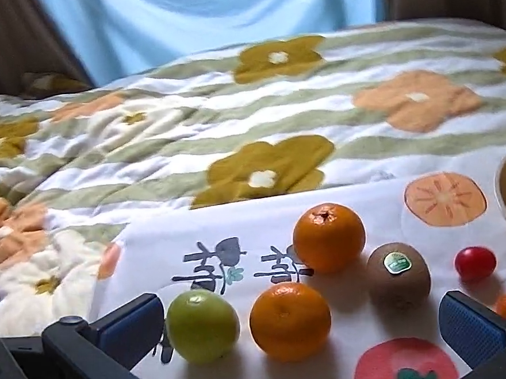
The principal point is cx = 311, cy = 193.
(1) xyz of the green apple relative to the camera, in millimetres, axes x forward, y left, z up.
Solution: [292, 69, -90]
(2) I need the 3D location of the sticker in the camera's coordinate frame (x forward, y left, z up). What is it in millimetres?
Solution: [313, -73, -49]
